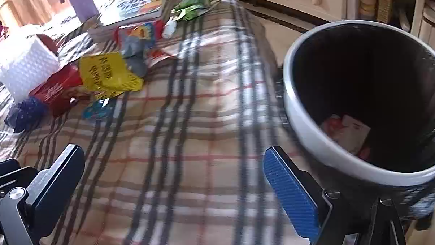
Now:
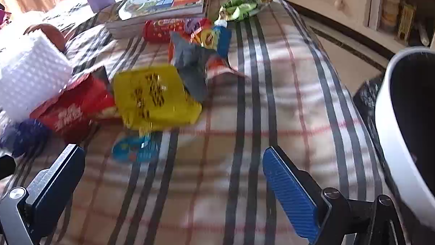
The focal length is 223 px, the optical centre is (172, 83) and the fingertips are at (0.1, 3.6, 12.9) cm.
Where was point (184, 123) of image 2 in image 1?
[128, 91]
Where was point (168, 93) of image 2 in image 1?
[115, 70]
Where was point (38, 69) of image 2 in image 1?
[34, 62]
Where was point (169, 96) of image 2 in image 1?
[116, 72]
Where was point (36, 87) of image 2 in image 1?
[33, 74]
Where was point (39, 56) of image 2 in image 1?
[35, 53]
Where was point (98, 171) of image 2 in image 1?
[73, 128]
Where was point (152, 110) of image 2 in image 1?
[104, 80]
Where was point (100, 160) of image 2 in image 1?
[75, 121]
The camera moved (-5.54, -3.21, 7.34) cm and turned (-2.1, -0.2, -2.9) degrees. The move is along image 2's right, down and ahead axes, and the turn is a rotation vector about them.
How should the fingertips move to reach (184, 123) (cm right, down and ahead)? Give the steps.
In image 1: (128, 91)
Lens distortion: small
Corrected for the turn = (128, 91) rotated by (2.1, 0.2, 2.9) degrees = (129, 81)
Parallax in x = 129 - 184 = -55 px
Pixels from centre = 129 - 172 = -43 px
Depth = (focal length * move right - pixels from centre * move ahead) / parallax = (223 * (-5.54) - (-43) * 7.34) / (-55) = (-1235.42 - (-315.62)) / (-55) = -919.8 / (-55) = 16.7 cm
Right of the camera = (x - centre x) * depth / focal length = (184 - 172) * 16.7 / 223 = 0.9 cm
Down from the camera = (y - centre y) * depth / focal length = (123 - 83) * 16.7 / 223 = 3.0 cm
Offset = (right, down, depth) - fingertips = (0.9, 3.0, 16.7) - (0.1, 3.6, 12.9) = (0.8, -0.6, 3.8) cm
Between the fingers? no
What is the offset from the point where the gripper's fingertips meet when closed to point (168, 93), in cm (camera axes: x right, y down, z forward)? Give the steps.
In image 1: (115, 70)
Lens distortion: small
Corrected for the turn = (115, 70) rotated by (2.1, 0.2, 2.9) degrees = (117, 59)
Parallax in x = 117 - 168 = -51 px
Pixels from centre = 117 - 172 = -55 px
Depth = (focal length * move right - pixels from centre * move ahead) / parallax = (223 * (-5.54) - (-55) * 7.34) / (-51) = (-1235.42 - (-403.7)) / (-51) = -831.72 / (-51) = 16.3 cm
Right of the camera = (x - centre x) * depth / focal length = (168 - 172) * 16.3 / 223 = -0.3 cm
Down from the camera = (y - centre y) * depth / focal length = (93 - 83) * 16.3 / 223 = 0.7 cm
Offset = (right, down, depth) - fingertips = (-0.3, 0.7, 16.3) - (0.1, 3.6, 12.9) = (-0.4, -2.9, 3.4) cm
Between the fingers? no
